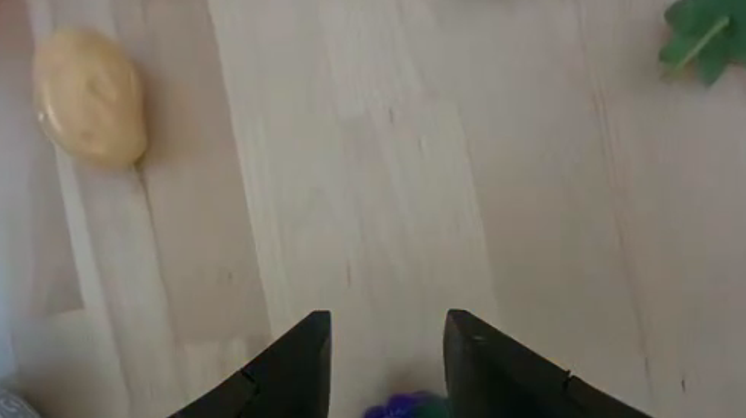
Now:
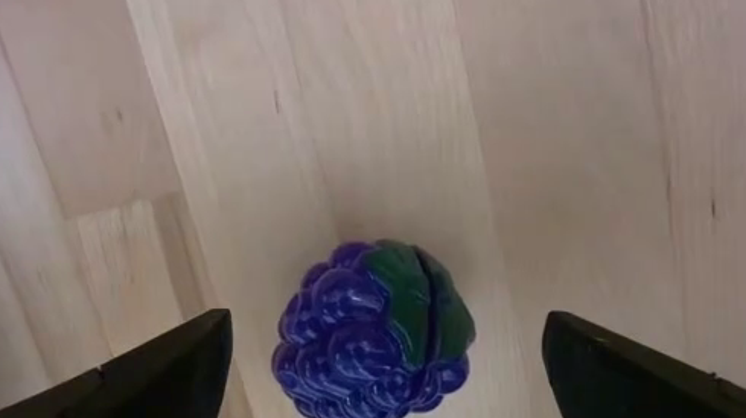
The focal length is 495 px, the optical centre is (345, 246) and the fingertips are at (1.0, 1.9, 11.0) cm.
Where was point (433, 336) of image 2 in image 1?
out of view
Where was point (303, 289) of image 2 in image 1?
out of view
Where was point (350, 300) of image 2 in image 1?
out of view
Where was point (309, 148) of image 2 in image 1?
[371, 313]
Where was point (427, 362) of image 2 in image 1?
out of view
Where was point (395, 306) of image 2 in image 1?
out of view
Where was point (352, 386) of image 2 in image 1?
out of view
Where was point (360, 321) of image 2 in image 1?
out of view
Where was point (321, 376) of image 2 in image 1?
out of view
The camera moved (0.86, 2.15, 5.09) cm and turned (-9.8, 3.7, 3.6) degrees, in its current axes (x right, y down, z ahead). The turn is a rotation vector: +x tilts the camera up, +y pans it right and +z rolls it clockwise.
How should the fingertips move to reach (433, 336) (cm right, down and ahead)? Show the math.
In image 1: out of view, so can't triangulate
Depth ~ 11.4 cm
Right of the camera = (x - centre x) * depth / focal length = (433 - 345) * 11.4 / 495 = 2.0 cm
Down from the camera = (y - centre y) * depth / focal length = (336 - 246) * 11.4 / 495 = 2.1 cm
Offset = (right, down, depth) - fingertips = (2.0, 2.1, 11.4) - (1.0, 1.9, 11.0) = (1.0, 0.2, 0.4) cm
Between the fingers? yes
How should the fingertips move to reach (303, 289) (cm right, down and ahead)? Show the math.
In image 1: out of view, so can't triangulate
Depth ~ 12.4 cm
Right of the camera = (x - centre x) * depth / focal length = (303 - 345) * 12.4 / 495 = -1.1 cm
Down from the camera = (y - centre y) * depth / focal length = (289 - 246) * 12.4 / 495 = 1.1 cm
Offset = (right, down, depth) - fingertips = (-1.1, 1.1, 12.4) - (1.0, 1.9, 11.0) = (-2.1, -0.8, 1.4) cm
Between the fingers? no
